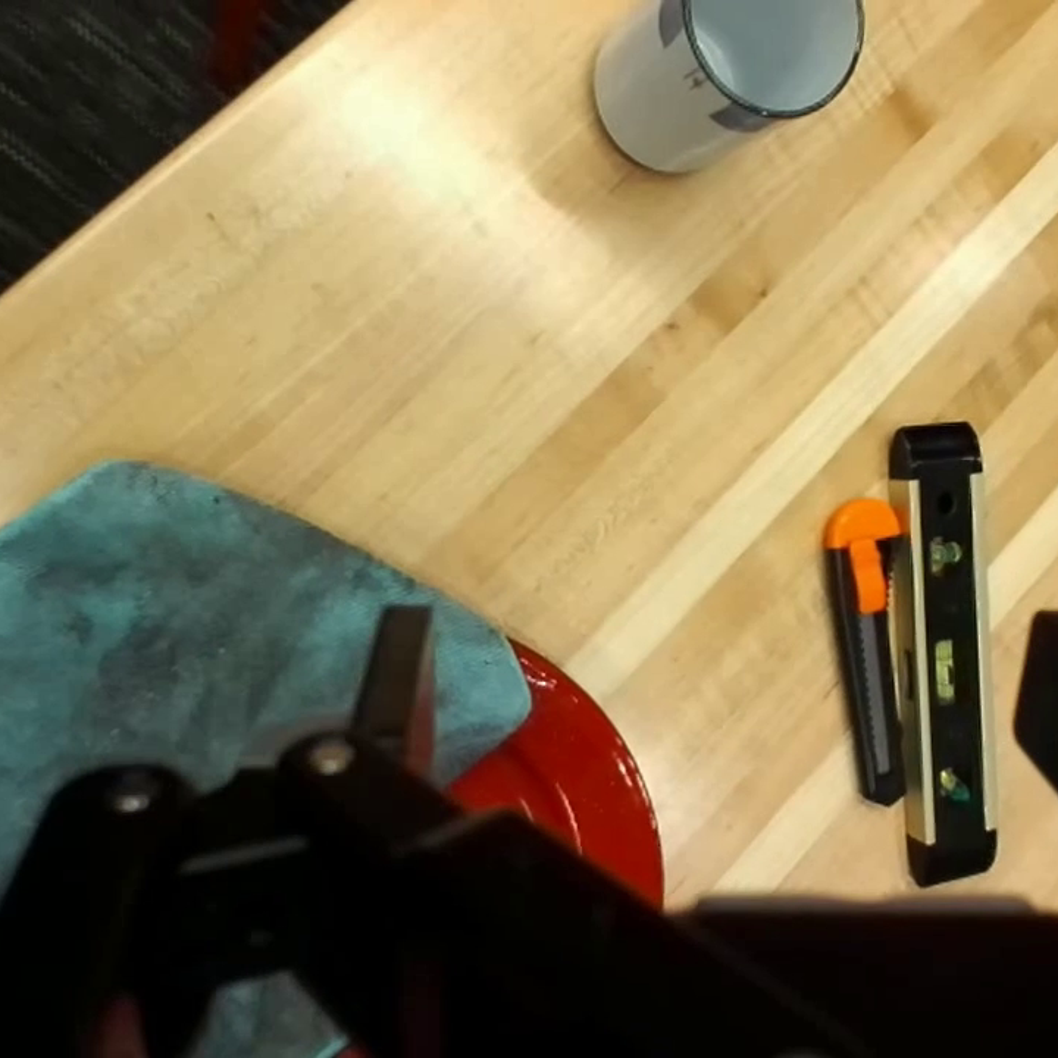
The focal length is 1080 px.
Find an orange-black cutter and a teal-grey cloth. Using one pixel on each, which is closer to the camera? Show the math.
Orange-black cutter: pixel (863, 526), depth ~ 50.6 cm
Teal-grey cloth: pixel (144, 629), depth ~ 40.0 cm
Depths: 40.0 < 50.6
Closer to the camera: teal-grey cloth
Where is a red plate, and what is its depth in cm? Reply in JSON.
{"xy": [556, 773], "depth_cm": 45.7}
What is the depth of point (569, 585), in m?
0.47
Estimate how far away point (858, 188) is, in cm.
51.1
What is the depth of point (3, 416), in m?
0.40
